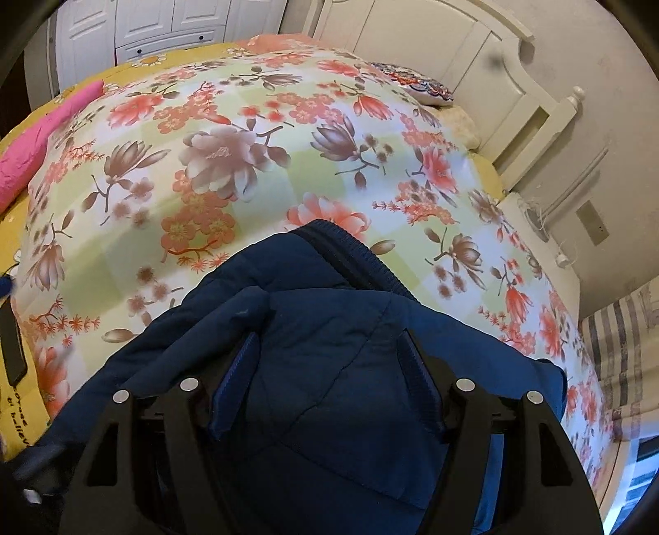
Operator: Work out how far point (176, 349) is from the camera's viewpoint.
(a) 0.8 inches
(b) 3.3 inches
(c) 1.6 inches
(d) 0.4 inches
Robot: (b)
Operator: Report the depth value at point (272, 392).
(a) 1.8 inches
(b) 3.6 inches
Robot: (b)
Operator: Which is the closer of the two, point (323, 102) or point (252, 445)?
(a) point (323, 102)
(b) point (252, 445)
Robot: (b)
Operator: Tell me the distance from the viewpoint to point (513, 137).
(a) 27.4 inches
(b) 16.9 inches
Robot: (a)
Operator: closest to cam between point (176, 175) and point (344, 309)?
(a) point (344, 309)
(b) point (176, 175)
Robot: (a)
